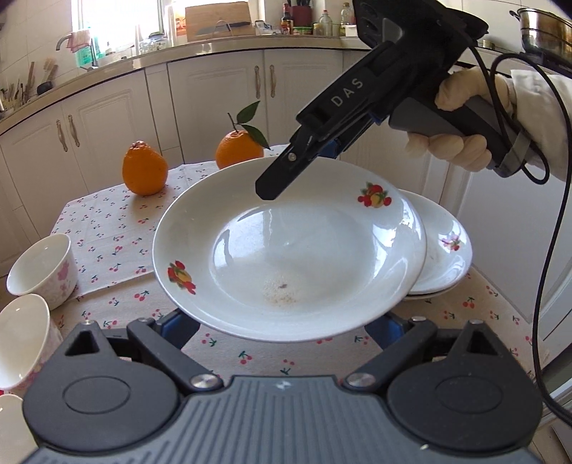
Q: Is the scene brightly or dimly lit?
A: Brightly lit.
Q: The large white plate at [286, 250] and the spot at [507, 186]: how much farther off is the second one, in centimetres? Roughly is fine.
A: approx. 34 cm
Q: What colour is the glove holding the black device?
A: Cream or pale beige.
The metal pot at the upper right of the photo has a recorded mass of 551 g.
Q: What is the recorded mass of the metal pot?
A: The recorded mass of the metal pot is 551 g.
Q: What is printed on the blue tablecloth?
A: The tablecloth is white, with small red prints.
